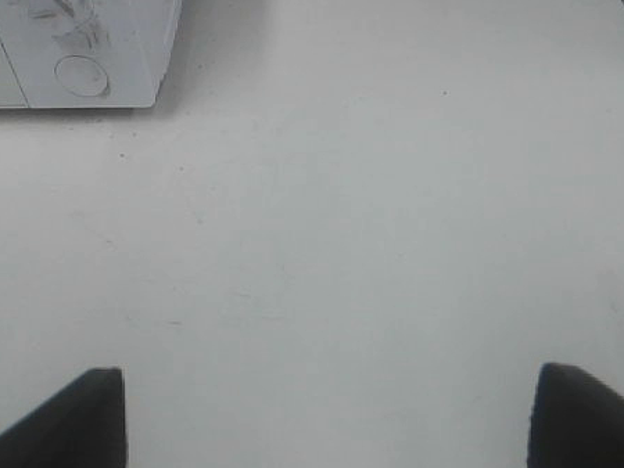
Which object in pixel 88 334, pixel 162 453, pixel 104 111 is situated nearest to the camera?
pixel 162 453

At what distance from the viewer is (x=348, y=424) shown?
1.214ft

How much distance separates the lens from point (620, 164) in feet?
1.628

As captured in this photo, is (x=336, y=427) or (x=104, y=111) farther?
(x=104, y=111)

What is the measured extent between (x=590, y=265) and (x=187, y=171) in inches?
11.04

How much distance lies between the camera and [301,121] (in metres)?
0.533

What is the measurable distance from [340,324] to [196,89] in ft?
0.827

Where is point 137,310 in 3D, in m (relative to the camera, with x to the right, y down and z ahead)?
(-0.105, 0.047, 0.422)

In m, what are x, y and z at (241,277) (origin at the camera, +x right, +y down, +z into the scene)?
(-0.044, 0.028, 0.436)

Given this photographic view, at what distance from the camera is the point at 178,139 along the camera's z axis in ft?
1.716

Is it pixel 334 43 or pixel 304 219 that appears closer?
pixel 304 219

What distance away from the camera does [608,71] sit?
0.568 metres

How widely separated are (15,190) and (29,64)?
89 mm

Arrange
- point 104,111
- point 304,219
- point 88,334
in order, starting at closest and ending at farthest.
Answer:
point 88,334 → point 304,219 → point 104,111

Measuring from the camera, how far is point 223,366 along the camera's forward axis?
39.5cm

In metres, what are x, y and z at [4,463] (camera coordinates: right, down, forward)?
(-0.037, 0.028, 0.085)

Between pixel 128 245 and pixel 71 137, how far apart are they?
12.2cm

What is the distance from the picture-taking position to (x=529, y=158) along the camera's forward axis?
502 mm

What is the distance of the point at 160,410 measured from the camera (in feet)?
1.244

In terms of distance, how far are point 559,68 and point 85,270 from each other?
1.326 feet

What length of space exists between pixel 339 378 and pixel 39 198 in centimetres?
24.9

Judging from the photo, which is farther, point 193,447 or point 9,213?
point 9,213

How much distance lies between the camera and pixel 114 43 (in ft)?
1.569
